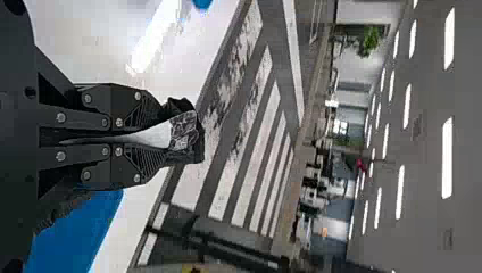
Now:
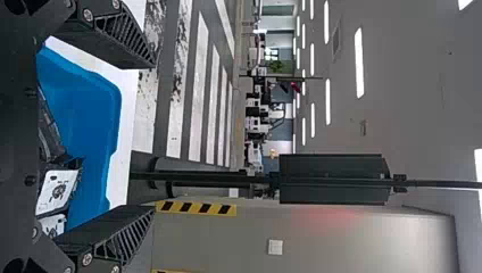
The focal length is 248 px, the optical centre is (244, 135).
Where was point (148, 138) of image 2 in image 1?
[194, 194]
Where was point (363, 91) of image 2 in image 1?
[450, 192]
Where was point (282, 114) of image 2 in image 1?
[342, 191]
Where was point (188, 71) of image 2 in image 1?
[251, 132]
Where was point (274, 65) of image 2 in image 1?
[342, 138]
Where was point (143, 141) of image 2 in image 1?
[189, 196]
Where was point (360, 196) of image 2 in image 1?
out of view
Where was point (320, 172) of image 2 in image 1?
out of view
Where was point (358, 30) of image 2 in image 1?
[449, 120]
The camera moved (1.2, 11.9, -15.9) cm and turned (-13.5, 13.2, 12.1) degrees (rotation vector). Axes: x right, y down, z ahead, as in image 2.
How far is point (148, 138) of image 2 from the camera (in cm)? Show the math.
In image 1: (194, 194)
Lens distortion: small
With the camera's turn undone = (194, 194) rotated by (13.5, -13.2, -12.1) degrees = (142, 152)
Parallax in y = 152 - 138 = 14 px
Pixels from centre = 152 - 135 = 17 px
Depth = (focal length * move down - pixels from centre * move ahead) / parallax = (248 * 11.9 - 17 * (-15.9)) / 14 = (2951.2 - (-270.3)) / 14 = 3221.5 / 14 = 230.1 cm
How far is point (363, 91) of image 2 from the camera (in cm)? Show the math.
In image 1: (450, 192)
Lens distortion: small
With the camera's turn undone = (450, 192) rotated by (13.5, -13.2, -12.1) degrees = (367, 97)
Parallax in y = 97 - 91 = 6 px, too small to triangulate
Depth ≈ 405.9 cm
